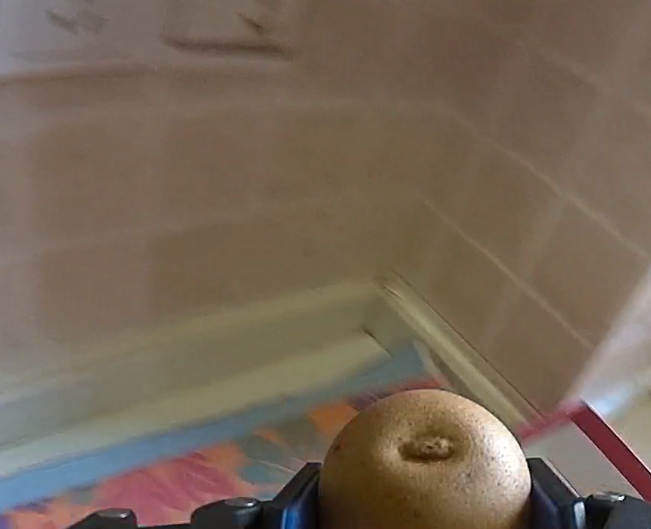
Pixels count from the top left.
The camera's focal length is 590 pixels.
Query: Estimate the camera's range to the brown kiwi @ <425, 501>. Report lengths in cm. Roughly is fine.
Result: 11 centimetres
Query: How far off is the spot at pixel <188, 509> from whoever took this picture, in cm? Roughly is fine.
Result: 33 centimetres
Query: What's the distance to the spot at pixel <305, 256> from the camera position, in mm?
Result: 442 millimetres
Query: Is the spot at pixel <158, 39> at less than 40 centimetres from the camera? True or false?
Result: true
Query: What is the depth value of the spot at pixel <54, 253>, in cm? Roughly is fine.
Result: 31 centimetres
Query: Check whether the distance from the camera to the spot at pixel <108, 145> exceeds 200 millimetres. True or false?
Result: true
